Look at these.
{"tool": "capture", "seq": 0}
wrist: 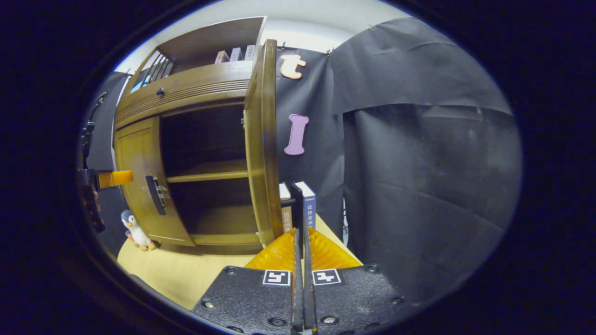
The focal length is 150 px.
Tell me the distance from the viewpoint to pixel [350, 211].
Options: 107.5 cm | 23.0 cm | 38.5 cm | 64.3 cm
107.5 cm

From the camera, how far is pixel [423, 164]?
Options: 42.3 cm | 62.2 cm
42.3 cm

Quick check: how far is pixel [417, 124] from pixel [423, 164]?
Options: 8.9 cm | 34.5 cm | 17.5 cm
17.5 cm

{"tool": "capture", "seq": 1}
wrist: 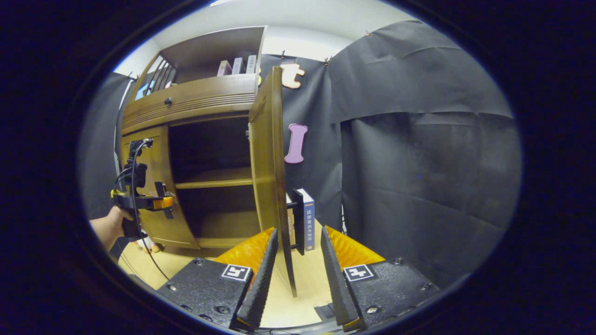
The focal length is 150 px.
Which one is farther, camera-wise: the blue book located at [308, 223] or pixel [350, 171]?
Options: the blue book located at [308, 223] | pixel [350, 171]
pixel [350, 171]

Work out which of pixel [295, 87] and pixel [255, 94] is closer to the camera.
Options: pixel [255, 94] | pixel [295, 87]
pixel [255, 94]

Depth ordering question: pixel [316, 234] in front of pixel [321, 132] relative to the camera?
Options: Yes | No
Yes

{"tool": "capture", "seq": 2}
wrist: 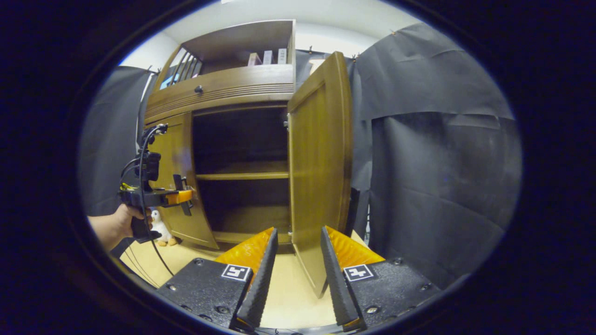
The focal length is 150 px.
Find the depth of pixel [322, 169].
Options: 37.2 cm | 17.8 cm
17.8 cm

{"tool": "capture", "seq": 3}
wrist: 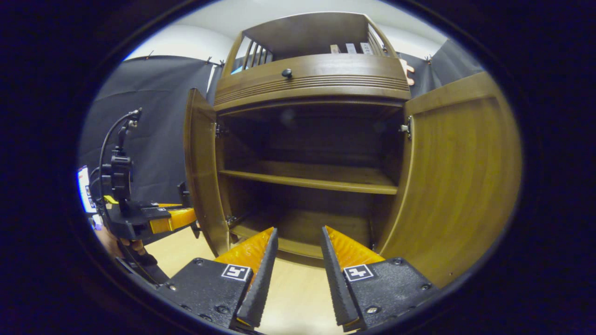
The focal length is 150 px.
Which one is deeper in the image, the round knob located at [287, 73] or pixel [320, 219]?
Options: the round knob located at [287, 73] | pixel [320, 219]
pixel [320, 219]

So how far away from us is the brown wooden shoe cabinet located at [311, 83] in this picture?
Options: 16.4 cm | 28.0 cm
28.0 cm

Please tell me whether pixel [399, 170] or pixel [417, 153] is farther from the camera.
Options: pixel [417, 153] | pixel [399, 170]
pixel [399, 170]

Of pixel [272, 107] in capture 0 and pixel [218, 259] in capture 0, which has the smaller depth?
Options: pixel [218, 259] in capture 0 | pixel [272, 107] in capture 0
pixel [272, 107] in capture 0

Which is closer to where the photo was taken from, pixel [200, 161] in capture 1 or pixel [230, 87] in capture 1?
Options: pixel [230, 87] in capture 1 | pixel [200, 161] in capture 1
pixel [230, 87] in capture 1

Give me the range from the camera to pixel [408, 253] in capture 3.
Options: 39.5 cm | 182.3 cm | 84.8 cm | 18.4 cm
18.4 cm

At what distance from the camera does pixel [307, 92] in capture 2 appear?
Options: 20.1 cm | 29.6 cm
20.1 cm

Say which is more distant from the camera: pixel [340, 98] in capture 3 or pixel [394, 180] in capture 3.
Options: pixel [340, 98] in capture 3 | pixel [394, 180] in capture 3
pixel [394, 180] in capture 3

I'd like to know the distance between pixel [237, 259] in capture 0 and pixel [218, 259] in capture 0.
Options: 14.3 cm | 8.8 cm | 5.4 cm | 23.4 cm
8.8 cm

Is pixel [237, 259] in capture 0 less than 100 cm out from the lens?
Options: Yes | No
Yes

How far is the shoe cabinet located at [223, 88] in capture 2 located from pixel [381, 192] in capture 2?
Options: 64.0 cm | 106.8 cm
106.8 cm

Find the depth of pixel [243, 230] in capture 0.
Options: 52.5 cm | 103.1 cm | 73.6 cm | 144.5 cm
52.5 cm

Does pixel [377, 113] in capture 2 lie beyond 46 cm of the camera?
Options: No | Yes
Yes

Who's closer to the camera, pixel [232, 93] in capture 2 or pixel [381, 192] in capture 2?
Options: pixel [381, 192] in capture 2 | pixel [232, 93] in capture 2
pixel [232, 93] in capture 2

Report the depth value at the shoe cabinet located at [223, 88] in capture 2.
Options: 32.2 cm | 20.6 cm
32.2 cm

